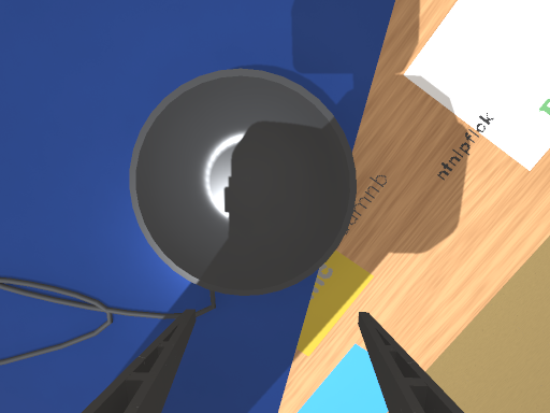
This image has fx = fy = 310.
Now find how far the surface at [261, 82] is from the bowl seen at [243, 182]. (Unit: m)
0.053 m
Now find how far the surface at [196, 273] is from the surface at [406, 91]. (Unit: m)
0.141 m
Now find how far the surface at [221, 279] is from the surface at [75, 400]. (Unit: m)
0.145 m
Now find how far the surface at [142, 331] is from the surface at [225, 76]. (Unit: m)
0.157 m
